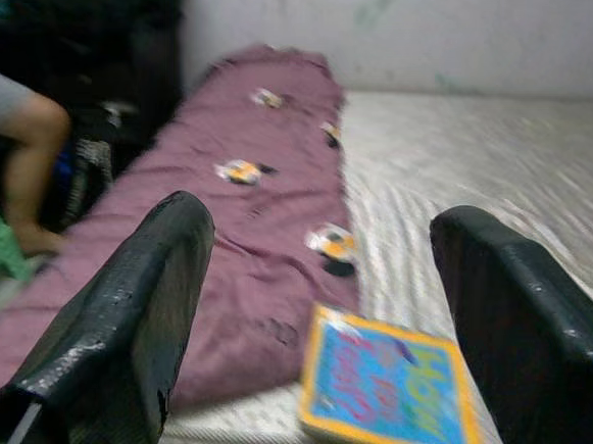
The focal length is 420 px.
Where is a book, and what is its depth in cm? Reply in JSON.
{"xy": [384, 383], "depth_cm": 44.2}
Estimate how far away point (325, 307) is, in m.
0.524
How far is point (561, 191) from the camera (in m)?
0.874
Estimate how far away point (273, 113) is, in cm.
118.9
